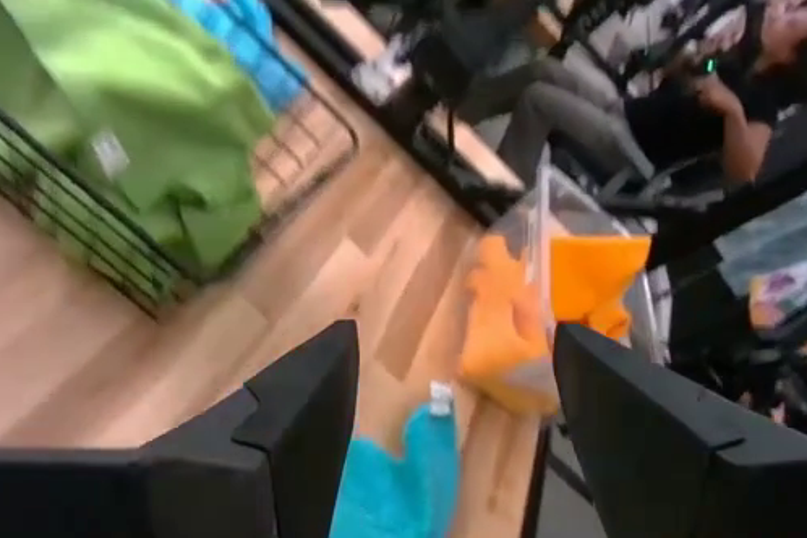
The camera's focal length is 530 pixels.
lateral and vertical end effector move to the green towel at (x=104, y=68): 21.3cm to the left / 5.5cm up
the cloth at (x=399, y=493) L-R distance from jaws: 2.4cm to the left
TCP to the cloth at (x=399, y=493) along tool axis: 24.6cm
camera depth of the green towel at (x=104, y=68): 33.8cm
lateral correction for the white label at (x=111, y=154): left
